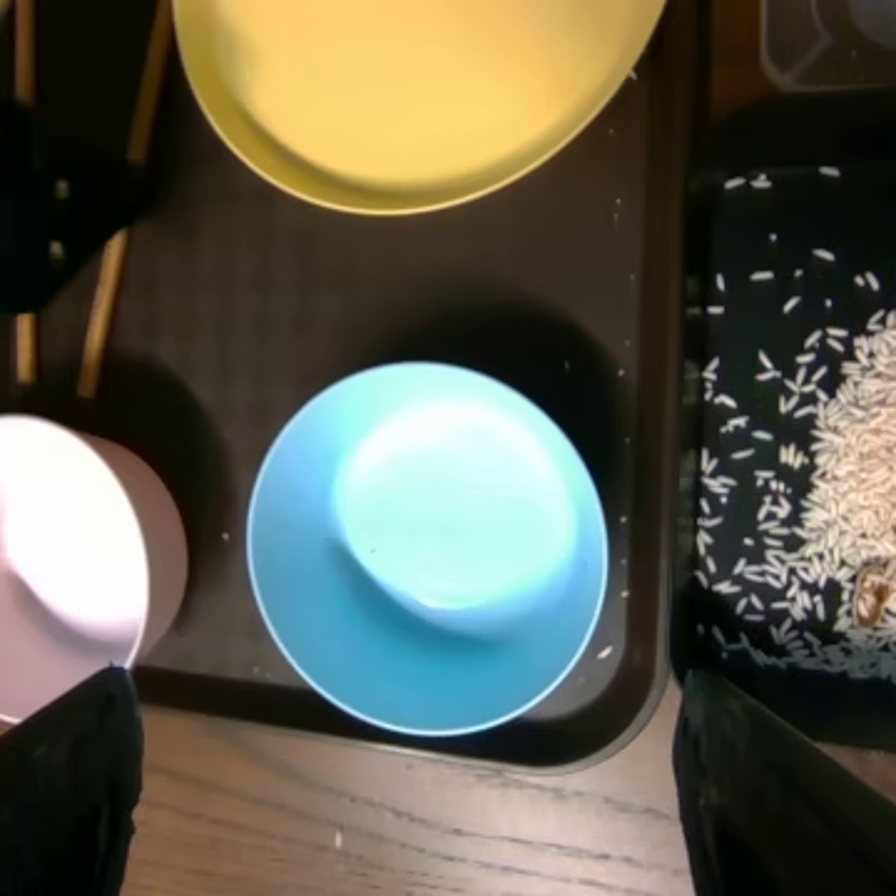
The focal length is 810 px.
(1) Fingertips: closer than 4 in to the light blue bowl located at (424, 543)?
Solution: no
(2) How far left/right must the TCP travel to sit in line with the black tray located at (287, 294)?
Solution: 1.8 in left
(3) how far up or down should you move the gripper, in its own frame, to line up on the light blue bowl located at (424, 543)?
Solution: 3.4 in down
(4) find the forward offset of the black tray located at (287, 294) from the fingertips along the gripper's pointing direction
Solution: 9.6 in
